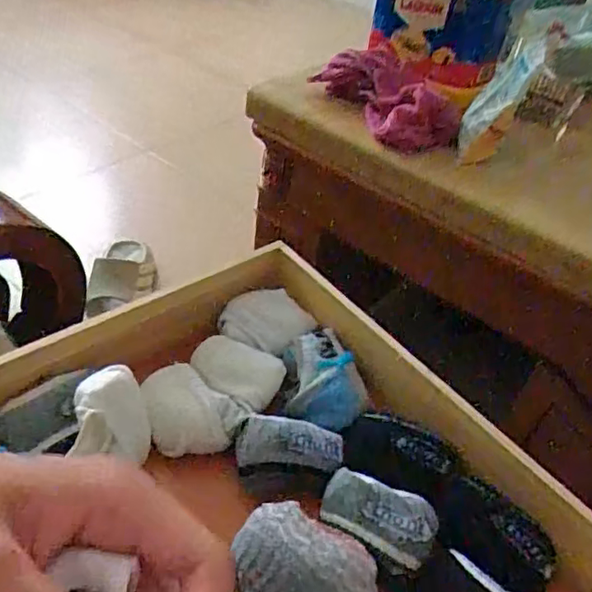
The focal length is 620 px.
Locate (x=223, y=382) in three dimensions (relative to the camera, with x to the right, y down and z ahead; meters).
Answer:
(-0.063, 0.076, 0.535)

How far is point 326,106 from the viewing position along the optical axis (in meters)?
0.945

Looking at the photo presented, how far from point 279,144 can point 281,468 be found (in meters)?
0.536

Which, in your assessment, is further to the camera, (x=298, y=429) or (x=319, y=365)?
(x=319, y=365)

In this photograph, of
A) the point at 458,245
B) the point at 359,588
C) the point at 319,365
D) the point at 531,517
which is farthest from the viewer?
the point at 458,245

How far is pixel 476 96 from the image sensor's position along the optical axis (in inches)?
34.11

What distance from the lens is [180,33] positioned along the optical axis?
0.805 metres

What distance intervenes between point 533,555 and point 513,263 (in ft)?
1.239

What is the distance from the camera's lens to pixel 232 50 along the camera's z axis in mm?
812

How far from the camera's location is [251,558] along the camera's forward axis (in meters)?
0.400

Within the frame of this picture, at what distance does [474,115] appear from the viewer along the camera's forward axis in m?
0.834

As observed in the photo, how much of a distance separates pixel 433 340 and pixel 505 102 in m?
0.323

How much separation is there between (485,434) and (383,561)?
0.123 meters

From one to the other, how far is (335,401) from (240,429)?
0.086 meters

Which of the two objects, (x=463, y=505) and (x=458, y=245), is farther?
(x=458, y=245)

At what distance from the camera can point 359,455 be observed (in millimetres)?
508

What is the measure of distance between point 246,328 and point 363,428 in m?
0.140

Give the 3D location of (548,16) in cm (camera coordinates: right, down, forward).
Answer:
(43.0, -47.5, 104.6)

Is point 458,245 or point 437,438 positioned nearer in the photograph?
point 437,438

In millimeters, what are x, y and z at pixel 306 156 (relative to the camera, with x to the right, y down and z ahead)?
(15, -200, 879)

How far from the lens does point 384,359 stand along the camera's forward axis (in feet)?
1.732

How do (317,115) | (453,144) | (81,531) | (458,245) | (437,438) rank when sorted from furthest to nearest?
(317,115), (453,144), (458,245), (437,438), (81,531)

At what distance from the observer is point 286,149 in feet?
2.924
